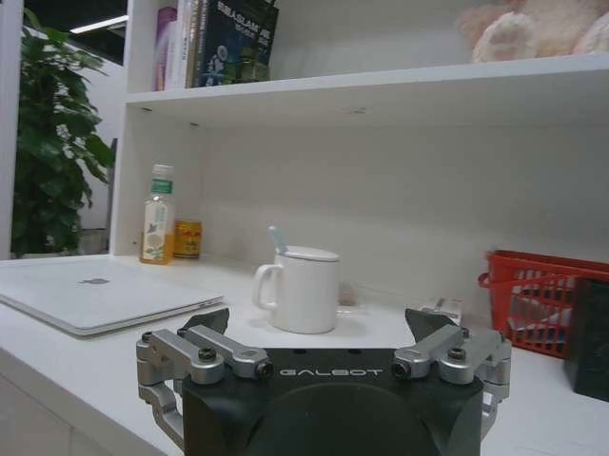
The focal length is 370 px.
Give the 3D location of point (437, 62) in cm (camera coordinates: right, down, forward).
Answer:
(25.7, -31.3, 69.1)

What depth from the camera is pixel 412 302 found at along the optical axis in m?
0.675

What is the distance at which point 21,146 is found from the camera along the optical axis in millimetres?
2111

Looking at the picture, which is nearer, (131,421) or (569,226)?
(131,421)

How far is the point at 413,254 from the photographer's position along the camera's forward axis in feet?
2.345

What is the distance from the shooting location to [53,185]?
7.478 ft

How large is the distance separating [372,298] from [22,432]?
1.700 ft

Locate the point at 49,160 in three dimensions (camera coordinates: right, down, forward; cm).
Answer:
(-144.0, -40.4, 213.8)

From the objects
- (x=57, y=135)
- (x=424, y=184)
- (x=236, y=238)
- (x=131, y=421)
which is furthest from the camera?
(x=57, y=135)

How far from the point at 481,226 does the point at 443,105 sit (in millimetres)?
228

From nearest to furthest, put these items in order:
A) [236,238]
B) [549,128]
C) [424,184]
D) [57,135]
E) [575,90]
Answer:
[575,90], [549,128], [424,184], [236,238], [57,135]

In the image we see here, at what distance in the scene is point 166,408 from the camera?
157 mm

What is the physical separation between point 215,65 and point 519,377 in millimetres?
744

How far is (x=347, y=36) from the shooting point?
78.2 cm

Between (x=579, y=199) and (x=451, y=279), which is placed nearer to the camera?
(x=579, y=199)

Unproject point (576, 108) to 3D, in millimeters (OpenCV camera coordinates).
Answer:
(379, -166, 506)

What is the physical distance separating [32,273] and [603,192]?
0.858 meters

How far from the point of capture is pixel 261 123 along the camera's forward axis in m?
0.830

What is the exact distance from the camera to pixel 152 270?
0.699 meters

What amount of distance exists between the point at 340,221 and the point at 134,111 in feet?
1.649

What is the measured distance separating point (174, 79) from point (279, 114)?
0.804 ft

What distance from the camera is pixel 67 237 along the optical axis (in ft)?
7.929

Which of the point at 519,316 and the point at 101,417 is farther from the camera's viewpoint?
the point at 519,316
